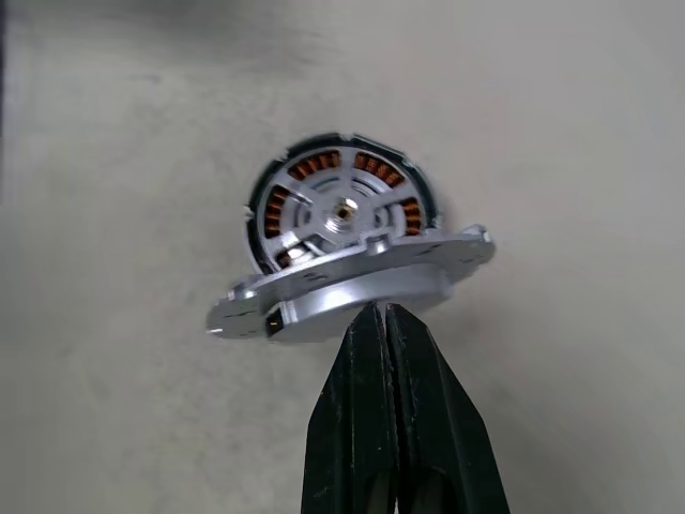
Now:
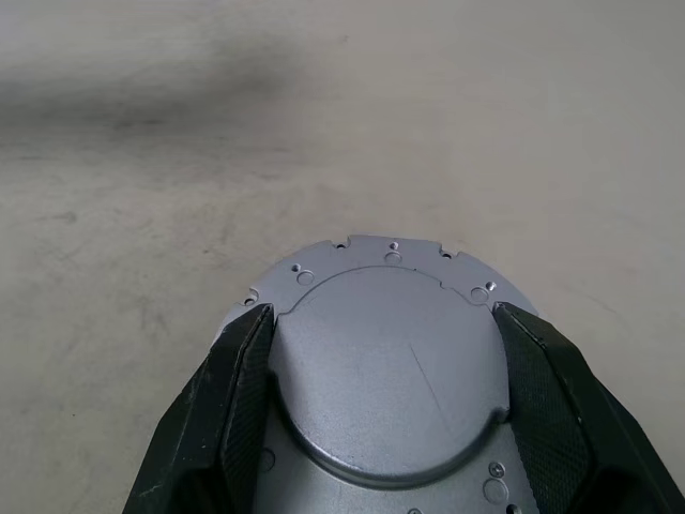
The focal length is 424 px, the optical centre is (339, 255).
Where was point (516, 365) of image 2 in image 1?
on the gripper
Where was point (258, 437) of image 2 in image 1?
on the gripper
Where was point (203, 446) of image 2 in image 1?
on the gripper
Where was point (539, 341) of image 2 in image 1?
on the gripper
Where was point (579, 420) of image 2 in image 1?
on the gripper
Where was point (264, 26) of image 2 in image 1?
out of view
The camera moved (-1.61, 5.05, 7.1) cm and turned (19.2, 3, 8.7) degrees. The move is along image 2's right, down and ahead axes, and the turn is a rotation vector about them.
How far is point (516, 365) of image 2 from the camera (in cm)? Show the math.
Same point in image 1: it moves with the camera, so can't triangulate
Estimated depth ≈ 8.7 cm
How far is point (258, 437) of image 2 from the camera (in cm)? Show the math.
Same point in image 1: it moves with the camera, so can't triangulate
Estimated depth ≈ 8.1 cm
